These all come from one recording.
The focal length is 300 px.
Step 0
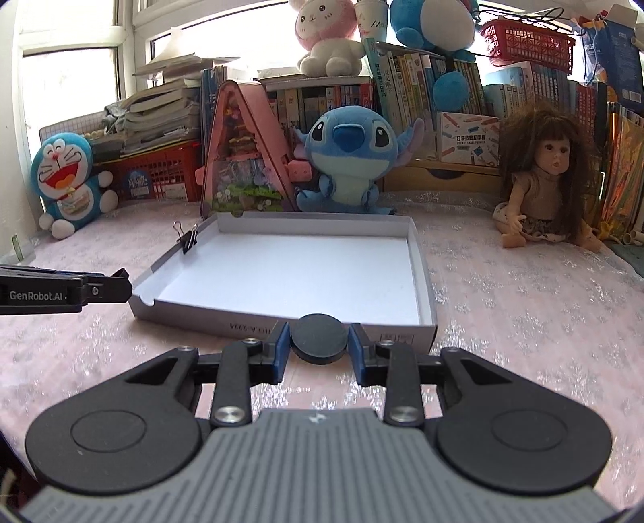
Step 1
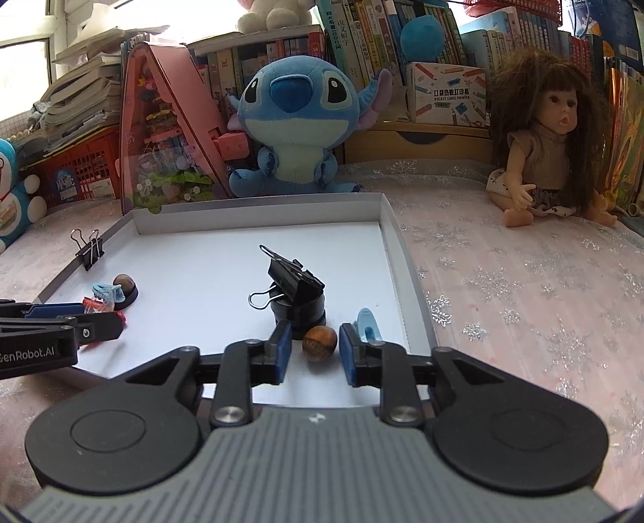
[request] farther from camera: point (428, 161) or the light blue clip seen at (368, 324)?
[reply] point (428, 161)
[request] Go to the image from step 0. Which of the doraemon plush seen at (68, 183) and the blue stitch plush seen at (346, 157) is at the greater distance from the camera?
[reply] the doraemon plush
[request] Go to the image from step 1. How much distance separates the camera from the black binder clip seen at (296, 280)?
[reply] 168 millimetres
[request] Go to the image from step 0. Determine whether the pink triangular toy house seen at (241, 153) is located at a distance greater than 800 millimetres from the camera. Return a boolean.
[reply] false
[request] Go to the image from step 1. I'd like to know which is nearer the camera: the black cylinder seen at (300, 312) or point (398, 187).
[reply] the black cylinder seen at (300, 312)
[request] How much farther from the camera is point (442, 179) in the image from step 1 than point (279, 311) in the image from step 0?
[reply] 96 millimetres
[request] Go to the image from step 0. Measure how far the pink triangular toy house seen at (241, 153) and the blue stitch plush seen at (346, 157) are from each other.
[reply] 182 millimetres
